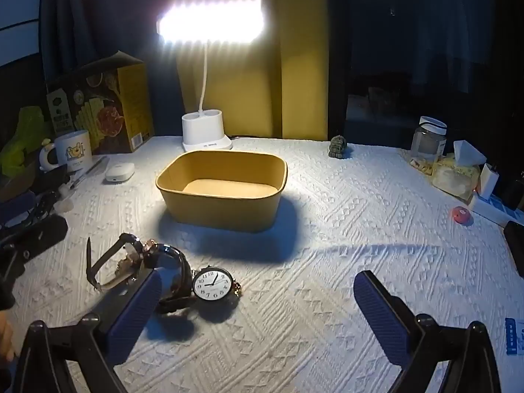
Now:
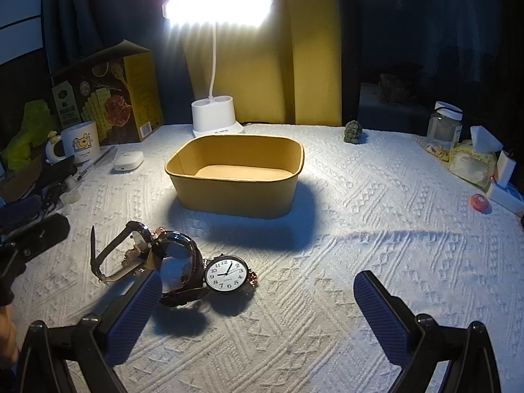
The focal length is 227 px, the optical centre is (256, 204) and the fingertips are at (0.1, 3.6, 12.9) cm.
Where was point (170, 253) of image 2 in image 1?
[160, 264]
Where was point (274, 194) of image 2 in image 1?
[258, 210]
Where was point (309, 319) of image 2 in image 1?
[289, 326]
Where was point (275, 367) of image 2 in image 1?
[258, 369]
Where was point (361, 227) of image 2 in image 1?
[340, 241]
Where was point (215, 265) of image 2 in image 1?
[202, 275]
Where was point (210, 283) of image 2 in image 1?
[198, 292]
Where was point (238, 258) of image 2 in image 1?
[224, 269]
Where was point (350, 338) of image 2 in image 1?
[327, 344]
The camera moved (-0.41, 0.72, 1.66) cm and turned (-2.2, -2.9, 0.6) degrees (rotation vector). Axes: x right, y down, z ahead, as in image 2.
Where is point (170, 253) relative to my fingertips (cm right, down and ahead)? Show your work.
Match in image 1: (160, 264)
Lens distortion: small
With the camera's turn undone = (160, 264) rotated by (2.2, 2.9, -0.6) degrees = (175, 255)
Parallax in x = 175 − 170 = 5 px, too small to triangulate
Depth ≈ 21.4 cm
Right of the camera ≈ -8.7 cm
Down from the camera ≈ 5.0 cm
From the fingertips = (right, down, depth) − fingertips = (-8.7, 5.0, 21.4) − (0.1, 3.6, 12.9) = (-8.8, 1.4, 8.5) cm
Between the fingers? no
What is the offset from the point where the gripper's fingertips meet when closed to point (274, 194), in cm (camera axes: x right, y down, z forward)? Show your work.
Match in image 1: (258, 210)
Lens distortion: small
With the camera's turn undone = (258, 210) rotated by (2.2, 2.9, -0.6) degrees = (270, 201)
Parallax in y = 201 − 194 = 7 px, too small to triangulate
Depth ≈ 23.2 cm
Right of the camera = (x − centre x) × depth / focal length = (274 − 256) × 23.2 / 227 = 1.8 cm
Down from the camera = (y − centre y) × depth / focal length = (194 − 204) × 23.2 / 227 = -1.0 cm
From the fingertips = (right, down, depth) − fingertips = (1.8, -1.0, 23.2) − (0.1, 3.6, 12.9) = (1.7, -4.6, 10.3) cm
Between the fingers? no
